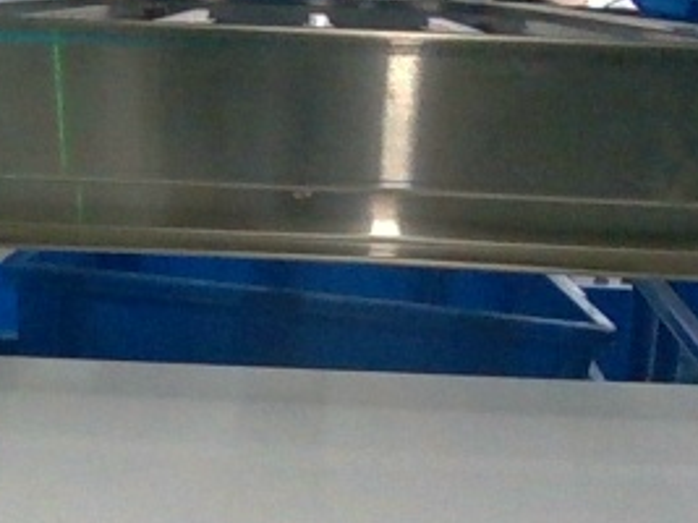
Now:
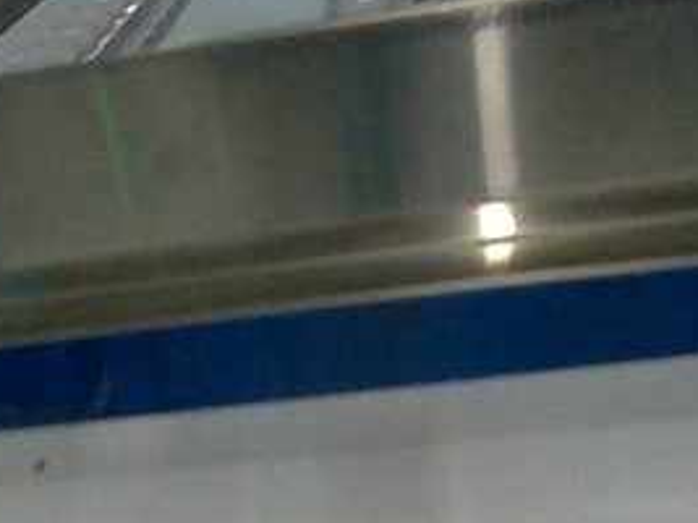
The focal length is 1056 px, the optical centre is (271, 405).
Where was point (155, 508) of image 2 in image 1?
[76, 417]
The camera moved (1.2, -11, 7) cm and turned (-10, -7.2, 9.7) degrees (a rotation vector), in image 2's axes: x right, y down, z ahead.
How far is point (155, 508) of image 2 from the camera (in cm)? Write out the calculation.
Match in image 1: (76, 417)
Lens distortion: small
Corrected for the turn = (76, 417) rotated by (10, 7.2, -9.7) degrees = (198, 255)
Parallax in y = 255 - 508 = -253 px
Pixels from centre = 255 - 405 = -150 px
Depth = (focal length * move down - pixels from centre * move ahead) / parallax = (1056 * (-11) - (-150) * 7) / (-253) = (-11616 - (-1050)) / (-253) = -10566 / (-253) = 41.8 cm
